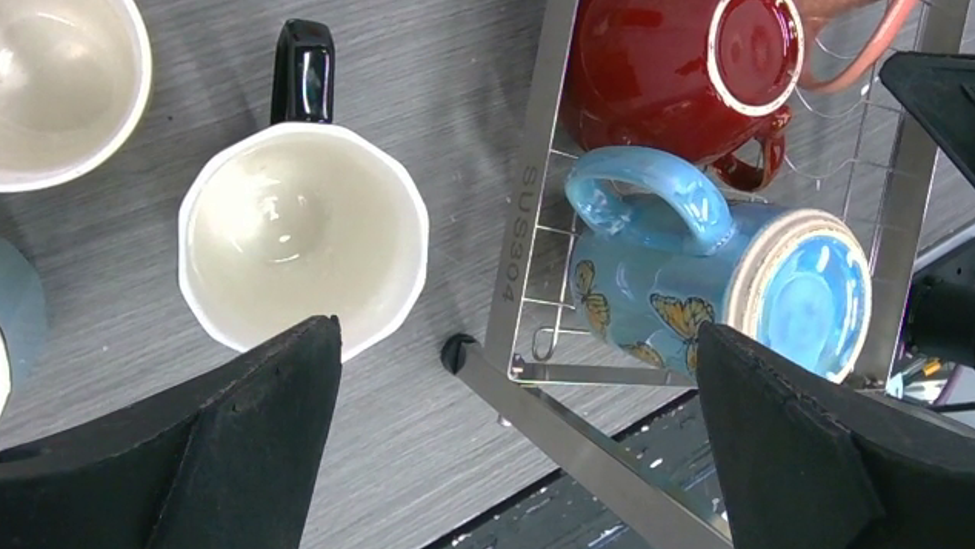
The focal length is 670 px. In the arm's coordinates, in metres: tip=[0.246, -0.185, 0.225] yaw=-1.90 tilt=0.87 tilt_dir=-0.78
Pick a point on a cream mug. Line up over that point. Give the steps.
Cream mug: at (303, 212)
Where the gripper would land: (384, 266)
Offset right in the picture ≈ -0.017 m
Offset up in the picture ≈ 0.016 m
Picture right, in the arm's axes = (cos(yaw), sin(yaw)) = (cos(-1.90), sin(-1.90)) = (-0.323, -0.946)
Picture up, in the arm's axes = (-sin(yaw), cos(yaw)) = (0.946, -0.323)
Move = offset right × picture right + offset up × picture up = -0.017 × (-0.323, -0.946) + 0.016 × (0.946, -0.323) = (0.021, 0.011) m
New position = tip + move = (0.246, -0.185) + (0.021, 0.011) = (0.267, -0.174) m
Length of the move = √(0.021² + 0.011²) = 0.024 m
Lined up to begin with (within 0.02 m)? 0.024 ≥ 0.02, so no
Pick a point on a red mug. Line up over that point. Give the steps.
Red mug: at (688, 34)
Where the gripper would land: (384, 266)
Offset right in the picture ≈ 0.119 m
Offset up in the picture ≈ 0.089 m
Picture right, in the arm's axes = (cos(yaw), sin(yaw)) = (cos(-1.90), sin(-1.90)) = (-0.323, -0.946)
Picture up, in the arm's axes = (-sin(yaw), cos(yaw)) = (0.946, -0.323)
Move = offset right × picture right + offset up × picture up = 0.119 × (-0.323, -0.946) + 0.089 × (0.946, -0.323) = (0.046, -0.141) m
New position = tip + move = (0.246, -0.185) + (0.046, -0.141) = (0.292, -0.326) m
Length of the move = √(0.046² + (-0.141)²) = 0.148 m
Lined up to begin with (within 0.02 m)? 0.148 ≥ 0.02, so no
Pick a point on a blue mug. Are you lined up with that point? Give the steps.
Blue mug: at (688, 259)
Where the gripper would land: (384, 266)
Offset right in the picture ≈ 0.117 m
Offset up in the picture ≈ -0.001 m
Picture right, in the arm's axes = (cos(yaw), sin(yaw)) = (cos(-1.90), sin(-1.90)) = (-0.323, -0.946)
Picture up, in the arm's axes = (-sin(yaw), cos(yaw)) = (0.946, -0.323)
Move = offset right × picture right + offset up × picture up = 0.117 × (-0.323, -0.946) + (-0.001) × (0.946, -0.323) = (-0.039, -0.110) m
New position = tip + move = (0.246, -0.185) + (-0.039, -0.110) = (0.207, -0.295) m
Length of the move = √((-0.039)² + (-0.110)²) = 0.117 m
Lined up (within 0.02 m)? 0.117 ≥ 0.02, so no
